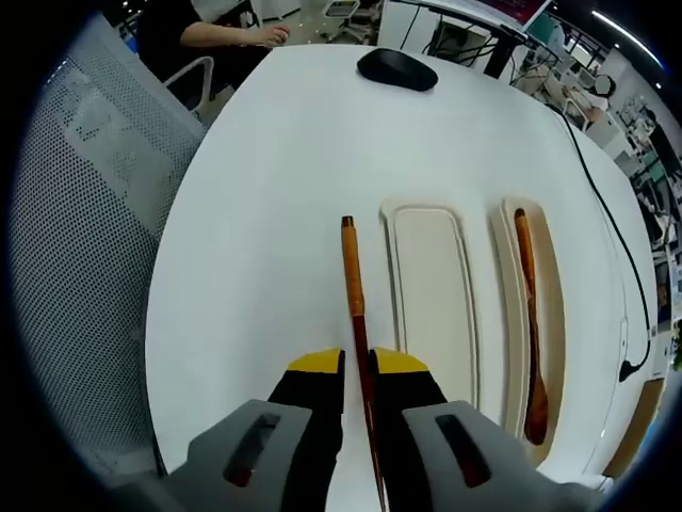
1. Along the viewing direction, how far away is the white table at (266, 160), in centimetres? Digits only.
16.4
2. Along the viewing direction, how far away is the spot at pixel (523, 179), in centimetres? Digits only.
17.7
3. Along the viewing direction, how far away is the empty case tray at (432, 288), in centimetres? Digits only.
13.6
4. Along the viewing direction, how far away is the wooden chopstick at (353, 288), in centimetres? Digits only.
13.2
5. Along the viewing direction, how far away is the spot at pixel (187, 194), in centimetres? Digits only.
15.1
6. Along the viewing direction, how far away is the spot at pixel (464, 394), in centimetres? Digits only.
11.3
